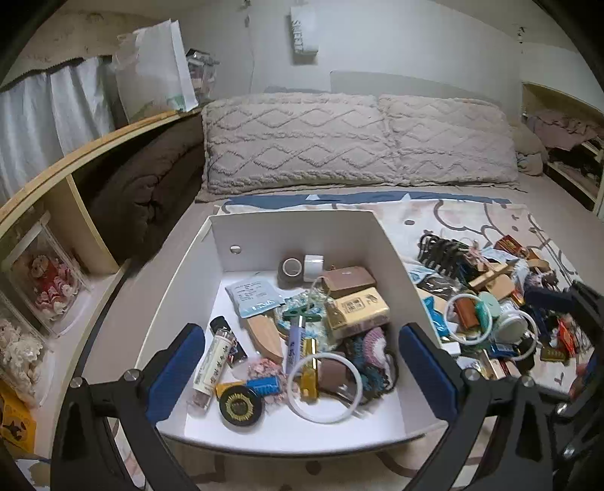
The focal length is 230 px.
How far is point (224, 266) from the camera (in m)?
0.40
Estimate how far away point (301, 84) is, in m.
0.95
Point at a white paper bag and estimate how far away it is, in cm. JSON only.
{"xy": [151, 93], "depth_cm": 50.4}
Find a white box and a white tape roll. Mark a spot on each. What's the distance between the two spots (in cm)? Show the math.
White box: pixel (349, 237), depth ≈ 36.8 cm
White tape roll: pixel (313, 263), depth ≈ 36.0 cm
Offset across the image ≈ 7.2 cm
Depth offset = 36.8 - 36.0 = 0.8 cm
Total distance = sqrt(offset across the image^2 + depth offset^2) = sqrt(7.2^2 + 0.8^2) = 7.2 cm
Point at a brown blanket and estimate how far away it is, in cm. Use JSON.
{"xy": [143, 200], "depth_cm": 40.3}
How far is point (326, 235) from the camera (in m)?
0.36
